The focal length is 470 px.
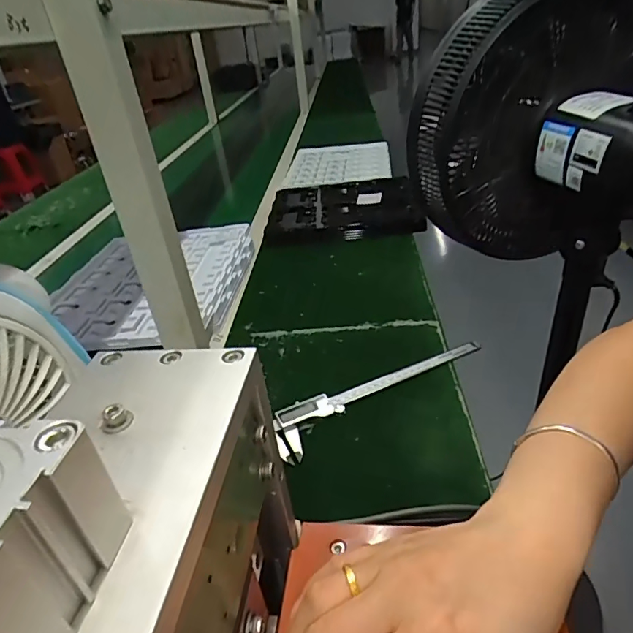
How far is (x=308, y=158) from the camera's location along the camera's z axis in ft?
4.653

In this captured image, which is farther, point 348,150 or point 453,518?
point 348,150

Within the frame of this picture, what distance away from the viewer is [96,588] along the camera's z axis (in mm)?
131

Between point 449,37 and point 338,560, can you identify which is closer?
point 338,560

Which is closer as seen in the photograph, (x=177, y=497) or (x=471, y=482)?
(x=177, y=497)

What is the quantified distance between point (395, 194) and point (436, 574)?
0.899m

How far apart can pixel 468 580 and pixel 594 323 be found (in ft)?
1.833

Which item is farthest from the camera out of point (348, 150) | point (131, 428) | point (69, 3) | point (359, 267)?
point (348, 150)

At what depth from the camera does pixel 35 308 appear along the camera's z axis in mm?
396

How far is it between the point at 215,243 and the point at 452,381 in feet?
1.697

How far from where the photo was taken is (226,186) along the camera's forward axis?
262.9cm

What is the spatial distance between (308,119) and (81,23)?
6.234 feet

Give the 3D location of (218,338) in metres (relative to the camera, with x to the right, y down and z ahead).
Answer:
(-0.138, 0.031, 0.666)

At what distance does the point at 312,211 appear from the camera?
3.300ft

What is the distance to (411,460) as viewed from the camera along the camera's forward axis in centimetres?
46.0

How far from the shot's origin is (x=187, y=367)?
0.210 metres

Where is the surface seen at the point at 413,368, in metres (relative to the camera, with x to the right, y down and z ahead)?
(0.115, 0.062, 0.561)

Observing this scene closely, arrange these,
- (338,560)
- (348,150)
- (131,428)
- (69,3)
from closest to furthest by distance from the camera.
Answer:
(131,428)
(338,560)
(69,3)
(348,150)

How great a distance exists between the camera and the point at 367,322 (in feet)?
2.141

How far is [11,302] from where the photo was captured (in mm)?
374

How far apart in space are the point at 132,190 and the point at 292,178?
86.3cm

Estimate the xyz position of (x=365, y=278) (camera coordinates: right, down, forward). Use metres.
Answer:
(0.081, -0.062, 0.779)

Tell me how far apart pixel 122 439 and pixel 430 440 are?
36.2 centimetres
